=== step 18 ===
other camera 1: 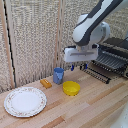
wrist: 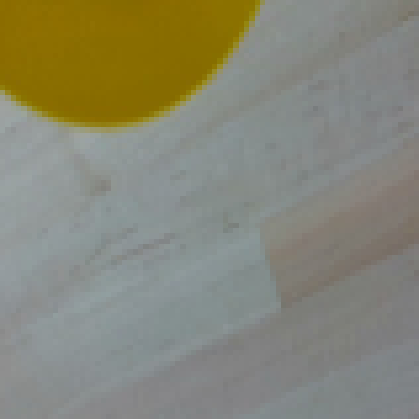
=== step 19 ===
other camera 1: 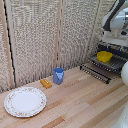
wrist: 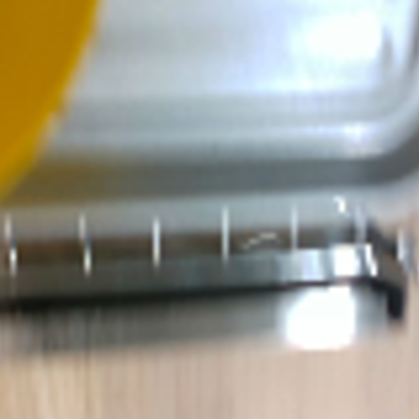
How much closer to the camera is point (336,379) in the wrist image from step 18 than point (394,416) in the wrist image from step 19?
0.047m

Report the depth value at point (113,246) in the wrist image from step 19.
0.271m

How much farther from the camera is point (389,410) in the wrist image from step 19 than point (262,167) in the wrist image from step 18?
0.080m

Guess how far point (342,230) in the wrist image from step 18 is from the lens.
0.265m

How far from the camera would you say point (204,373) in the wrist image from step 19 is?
0.318m

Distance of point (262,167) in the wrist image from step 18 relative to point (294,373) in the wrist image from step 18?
0.077m

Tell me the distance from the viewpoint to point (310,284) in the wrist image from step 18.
0.274m

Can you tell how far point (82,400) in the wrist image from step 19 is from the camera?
0.316m

